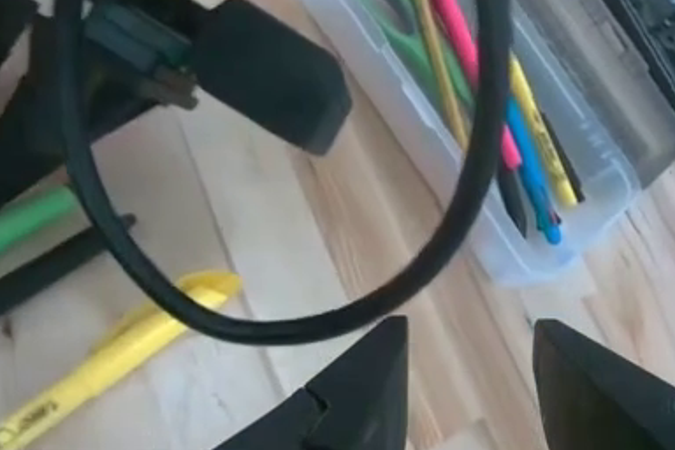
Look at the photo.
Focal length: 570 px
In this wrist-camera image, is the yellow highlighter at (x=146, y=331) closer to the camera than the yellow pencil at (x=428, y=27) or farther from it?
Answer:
closer
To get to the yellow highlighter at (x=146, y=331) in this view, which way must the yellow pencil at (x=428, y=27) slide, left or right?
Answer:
left
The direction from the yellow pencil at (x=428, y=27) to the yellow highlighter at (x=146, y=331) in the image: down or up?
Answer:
down
